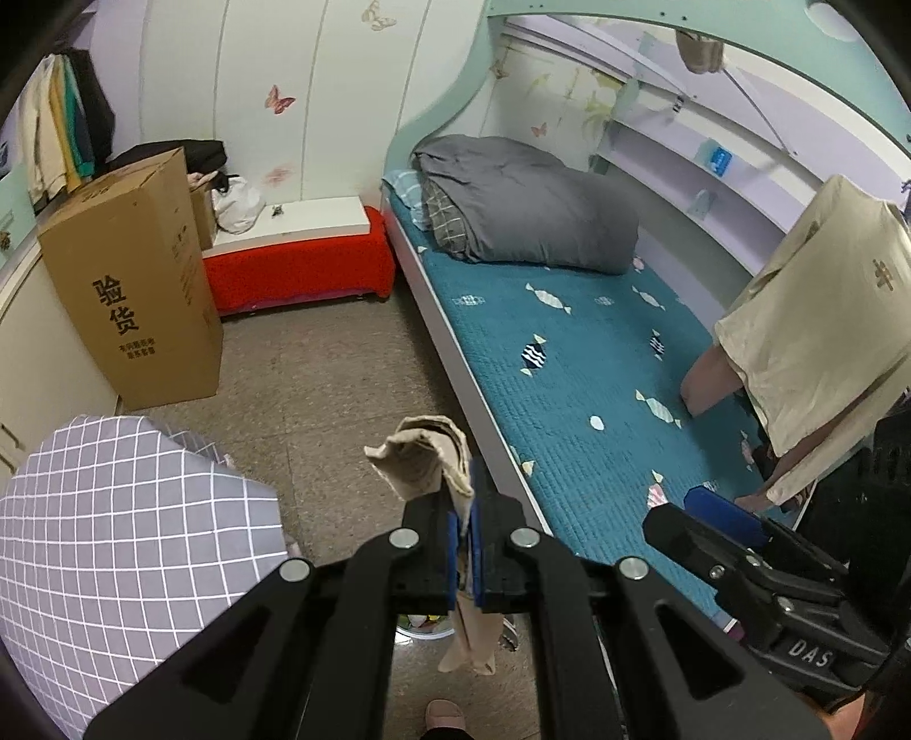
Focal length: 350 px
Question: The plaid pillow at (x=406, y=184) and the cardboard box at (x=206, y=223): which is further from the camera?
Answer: plaid pillow

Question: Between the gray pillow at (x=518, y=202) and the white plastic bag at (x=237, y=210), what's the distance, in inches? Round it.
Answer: 41

